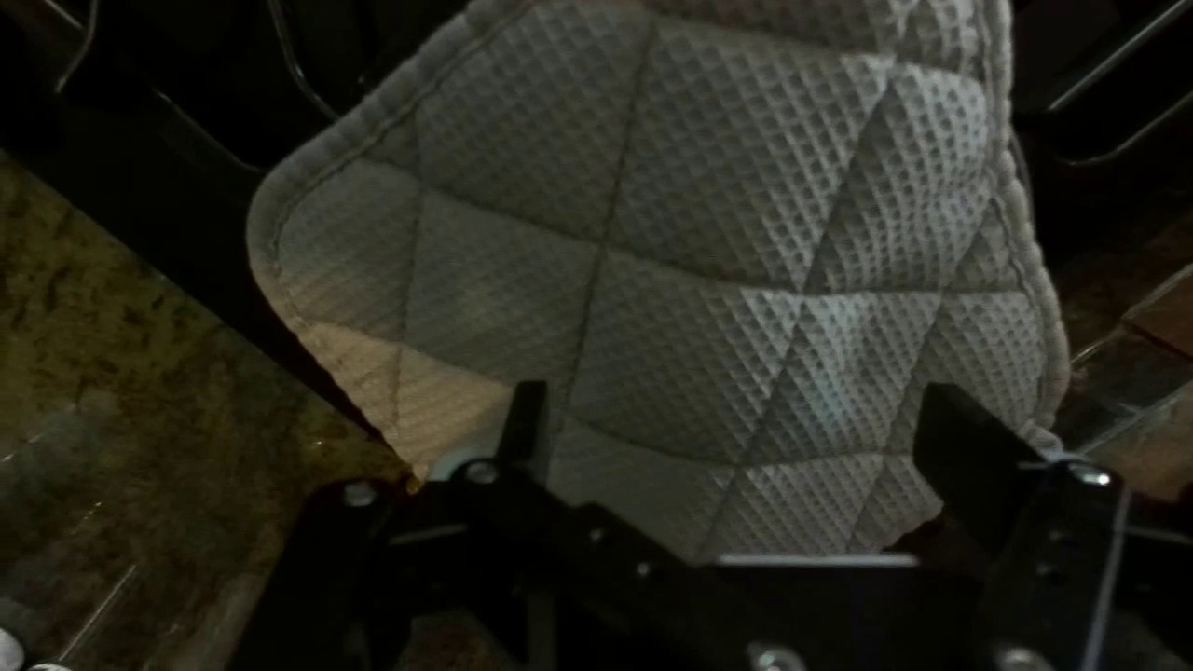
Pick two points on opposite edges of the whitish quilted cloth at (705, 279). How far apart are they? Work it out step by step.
Actual size ~ 20.6 cm
Edge pixels: (258, 279), (1047, 279)
Size in pixels = 1047 - 258 = 789 px
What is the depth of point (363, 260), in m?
0.18
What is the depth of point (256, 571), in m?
0.37
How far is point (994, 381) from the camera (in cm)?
18.4
